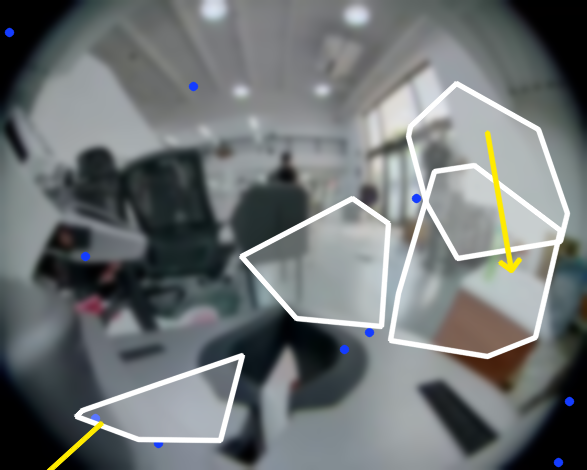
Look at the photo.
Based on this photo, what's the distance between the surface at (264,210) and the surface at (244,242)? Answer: Just about 0.19 m.
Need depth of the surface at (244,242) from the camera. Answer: The camera is 0.66 m from the surface at (244,242).
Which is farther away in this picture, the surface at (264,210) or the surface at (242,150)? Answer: Looks like the surface at (242,150).
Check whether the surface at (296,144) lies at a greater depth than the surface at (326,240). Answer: yes
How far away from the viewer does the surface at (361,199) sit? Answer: I'd say 4.37 m.
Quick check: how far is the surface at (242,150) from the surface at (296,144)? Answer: Looks like 2.07 m.
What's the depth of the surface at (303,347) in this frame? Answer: Roughly 0.08 m from the viewpoint.
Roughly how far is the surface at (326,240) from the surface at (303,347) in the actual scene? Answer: 2.57 m
